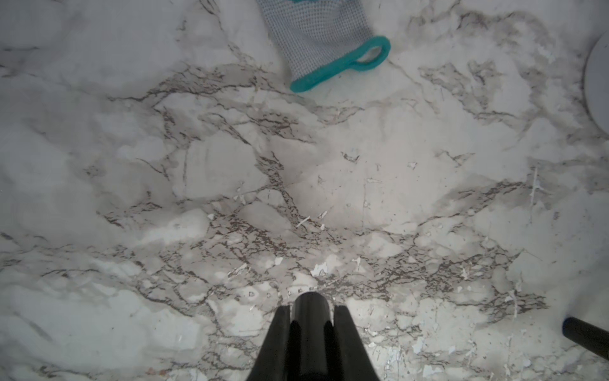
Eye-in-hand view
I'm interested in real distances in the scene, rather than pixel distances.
- Euclidean the spot at pixel (x=398, y=20)–the spot at pixel (x=494, y=218): 162 millimetres
- the spot at pixel (x=102, y=222) distance from viewpoint: 130 millimetres
- the spot at pixel (x=188, y=164) depth from viewpoint: 135 millimetres
- the spot at pixel (x=494, y=218) z-depth: 173 millimetres
